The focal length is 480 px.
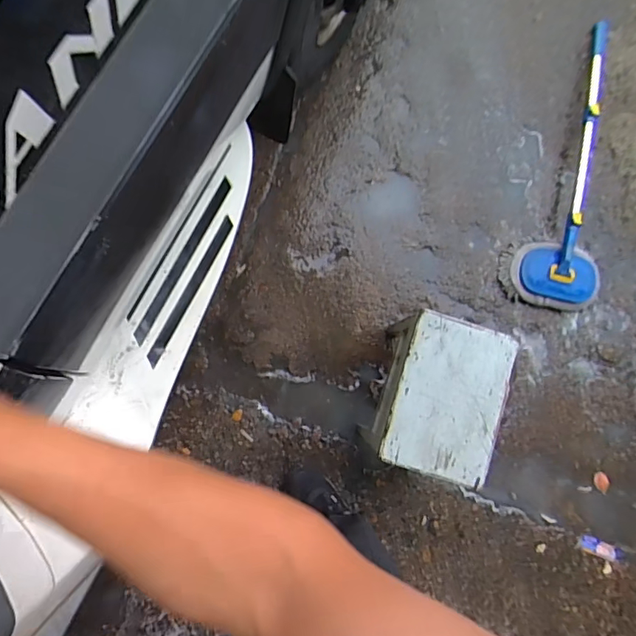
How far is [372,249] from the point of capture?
134.3 centimetres

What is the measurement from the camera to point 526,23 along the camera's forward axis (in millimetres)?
1458

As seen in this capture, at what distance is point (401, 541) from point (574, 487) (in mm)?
484

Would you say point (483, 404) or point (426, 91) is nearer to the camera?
point (483, 404)

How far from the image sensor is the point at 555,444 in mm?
1296

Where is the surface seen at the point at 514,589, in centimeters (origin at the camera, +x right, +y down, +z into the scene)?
(51.2, 70.9, 124.7)

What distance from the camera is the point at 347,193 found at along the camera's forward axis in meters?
1.353

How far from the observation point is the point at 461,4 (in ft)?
4.775

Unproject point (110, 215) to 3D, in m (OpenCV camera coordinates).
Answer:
(-0.248, -0.122, 0.561)

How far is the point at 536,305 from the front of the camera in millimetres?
1323

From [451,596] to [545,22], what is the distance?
1.656 m

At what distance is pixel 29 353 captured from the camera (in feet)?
1.776

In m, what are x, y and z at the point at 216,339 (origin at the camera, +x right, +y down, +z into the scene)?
(-0.274, 0.057, 1.275)

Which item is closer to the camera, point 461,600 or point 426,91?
point 461,600

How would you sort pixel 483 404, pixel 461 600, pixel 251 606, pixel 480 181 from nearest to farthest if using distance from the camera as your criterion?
pixel 251 606
pixel 483 404
pixel 461 600
pixel 480 181

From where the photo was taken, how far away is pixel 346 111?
4.550 ft

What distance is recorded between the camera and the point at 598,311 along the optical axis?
1326 millimetres

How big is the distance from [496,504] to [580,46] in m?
1.358

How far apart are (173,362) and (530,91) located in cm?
128.5

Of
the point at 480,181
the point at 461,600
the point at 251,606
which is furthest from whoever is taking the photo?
the point at 480,181

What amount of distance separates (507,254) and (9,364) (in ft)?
4.070

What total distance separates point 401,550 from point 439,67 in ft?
4.502

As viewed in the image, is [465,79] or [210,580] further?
[465,79]
